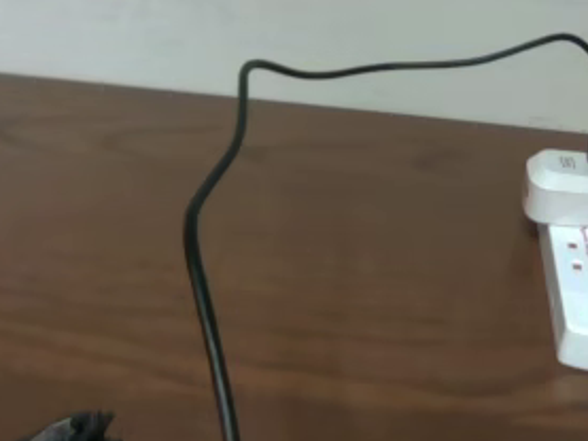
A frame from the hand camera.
The 3D distance between point (506,98) and point (336,66) comes to 15.1 cm.
The estimated distance from point (317,119) to point (257,251) is 20.0 cm.
The scene depth at point (506,98) is 58.2 cm.
Point (317,119) lies at roughly 59.7 cm from the camera.
In this photo, of point (336,66) and point (257,251), the more distant one is point (336,66).
The depth of point (306,325) is 37.0 cm.
The distance between the lens and point (470,168) is 51.9 cm.
